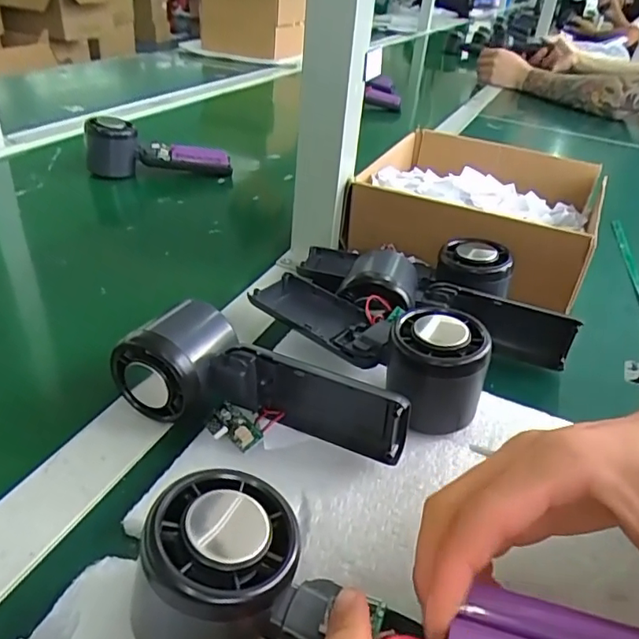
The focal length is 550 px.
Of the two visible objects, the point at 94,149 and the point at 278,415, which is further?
the point at 94,149

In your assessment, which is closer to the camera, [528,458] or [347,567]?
[528,458]

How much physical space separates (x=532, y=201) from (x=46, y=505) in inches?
19.04

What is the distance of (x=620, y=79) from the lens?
3.485 feet

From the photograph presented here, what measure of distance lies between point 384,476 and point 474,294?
0.154m

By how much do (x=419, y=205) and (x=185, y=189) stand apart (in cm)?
32.9

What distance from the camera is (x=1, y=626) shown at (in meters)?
0.222

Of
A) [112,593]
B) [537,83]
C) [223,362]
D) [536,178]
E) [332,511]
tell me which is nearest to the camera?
[112,593]

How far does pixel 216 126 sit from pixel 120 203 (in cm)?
83.4

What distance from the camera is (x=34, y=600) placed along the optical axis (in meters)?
0.232

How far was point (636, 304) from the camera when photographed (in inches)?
18.58

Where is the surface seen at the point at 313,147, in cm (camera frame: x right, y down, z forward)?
(-0.5, -15.9, 50.9)

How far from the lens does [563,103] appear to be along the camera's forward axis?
1.203 m

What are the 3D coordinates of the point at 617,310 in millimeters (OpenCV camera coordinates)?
(248, -8, 459)

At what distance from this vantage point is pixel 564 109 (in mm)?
1188

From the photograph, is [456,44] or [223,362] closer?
[223,362]

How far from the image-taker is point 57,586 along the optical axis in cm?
23.7

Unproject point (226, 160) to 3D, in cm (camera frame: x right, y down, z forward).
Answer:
(-11.0, -18.7, 65.0)

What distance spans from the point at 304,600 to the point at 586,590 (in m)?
0.135

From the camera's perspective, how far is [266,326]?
39.4cm

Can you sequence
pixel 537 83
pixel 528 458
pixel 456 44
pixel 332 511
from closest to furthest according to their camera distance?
1. pixel 528 458
2. pixel 332 511
3. pixel 537 83
4. pixel 456 44

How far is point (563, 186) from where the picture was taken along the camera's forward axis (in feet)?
1.924

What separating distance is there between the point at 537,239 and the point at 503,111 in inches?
35.24
